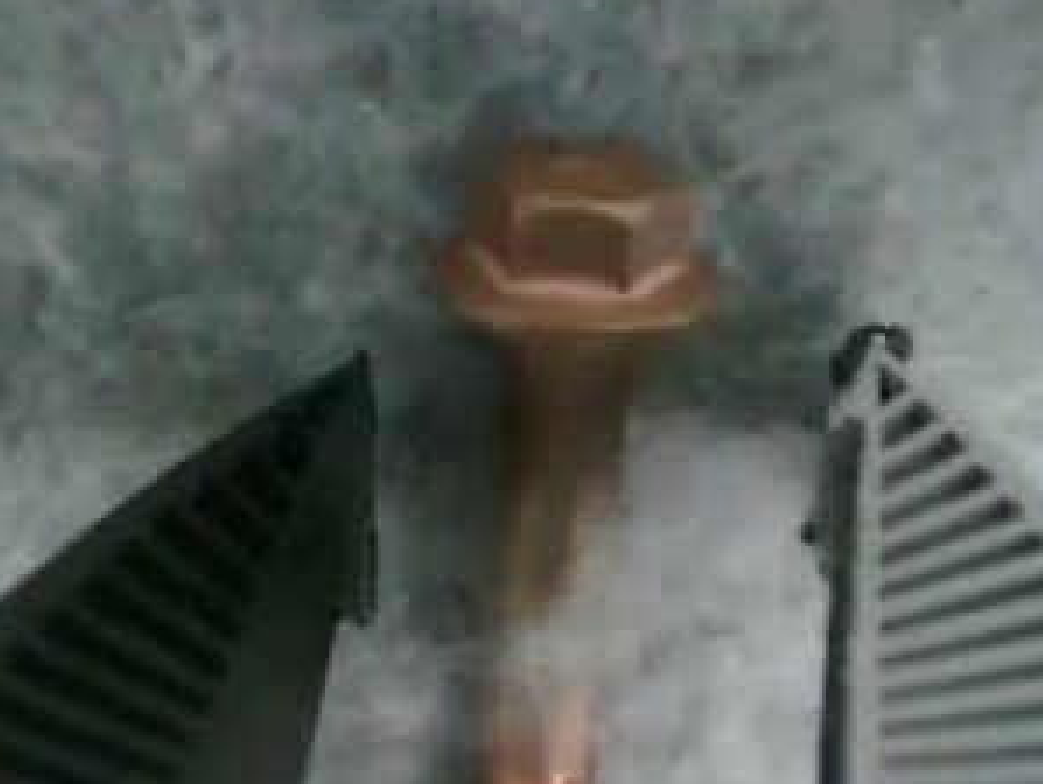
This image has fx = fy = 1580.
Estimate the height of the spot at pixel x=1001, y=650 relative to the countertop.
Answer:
The spot at pixel x=1001, y=650 is 39mm above the countertop.
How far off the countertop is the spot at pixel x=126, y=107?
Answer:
Measured up from the countertop, the spot at pixel x=126, y=107 is at 0mm.
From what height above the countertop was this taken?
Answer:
The lens's height over the countertop is 115mm.
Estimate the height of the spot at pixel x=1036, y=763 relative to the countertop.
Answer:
The spot at pixel x=1036, y=763 is 48mm above the countertop.
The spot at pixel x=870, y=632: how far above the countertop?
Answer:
Relative to the countertop, the height of the spot at pixel x=870, y=632 is 36mm.
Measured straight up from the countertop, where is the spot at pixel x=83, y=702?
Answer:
Measured up from the countertop, the spot at pixel x=83, y=702 is at 29mm.
